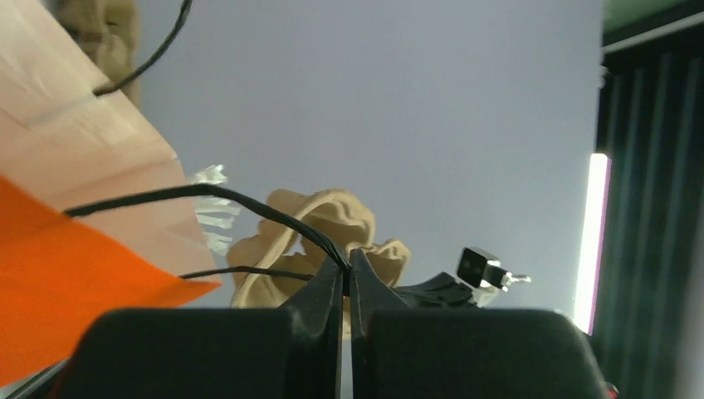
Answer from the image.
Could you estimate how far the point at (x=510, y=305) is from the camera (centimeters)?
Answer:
86.7 centimeters.
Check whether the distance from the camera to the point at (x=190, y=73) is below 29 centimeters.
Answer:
No.
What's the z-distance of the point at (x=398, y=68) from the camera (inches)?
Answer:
29.0 inches.
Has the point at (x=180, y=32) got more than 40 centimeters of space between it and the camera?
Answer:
Yes.
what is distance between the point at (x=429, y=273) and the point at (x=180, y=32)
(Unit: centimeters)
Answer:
72.6 centimeters.
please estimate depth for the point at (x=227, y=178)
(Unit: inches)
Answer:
29.1 inches.
